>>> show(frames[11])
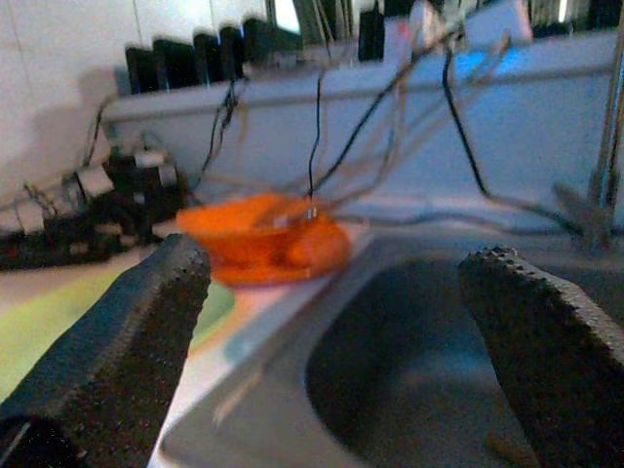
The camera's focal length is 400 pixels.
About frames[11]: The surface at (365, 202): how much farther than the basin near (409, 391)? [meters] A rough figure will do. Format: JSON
{"answer_m": 0.16}
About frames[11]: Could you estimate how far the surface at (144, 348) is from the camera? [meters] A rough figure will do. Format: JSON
{"answer_m": 0.06}
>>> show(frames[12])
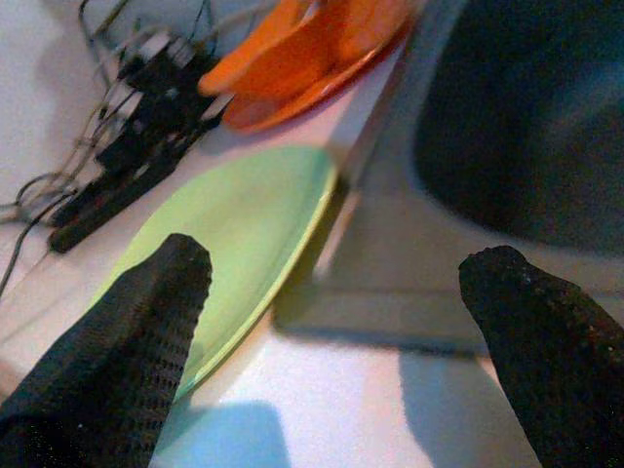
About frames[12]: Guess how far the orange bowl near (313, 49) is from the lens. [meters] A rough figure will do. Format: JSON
{"answer_m": 0.34}
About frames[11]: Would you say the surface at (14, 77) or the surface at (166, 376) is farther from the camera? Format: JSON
{"answer": "surface at (14, 77)"}
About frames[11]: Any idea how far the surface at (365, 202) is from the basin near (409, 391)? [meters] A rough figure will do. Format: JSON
{"answer_m": 0.28}
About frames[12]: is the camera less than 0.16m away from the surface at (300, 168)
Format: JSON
{"answer": false}
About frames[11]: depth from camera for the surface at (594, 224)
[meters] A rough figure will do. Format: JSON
{"answer_m": 0.43}
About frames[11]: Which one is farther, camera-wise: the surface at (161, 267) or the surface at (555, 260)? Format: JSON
{"answer": "surface at (555, 260)"}
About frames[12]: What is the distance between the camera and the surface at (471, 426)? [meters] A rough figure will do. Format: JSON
{"answer_m": 0.10}
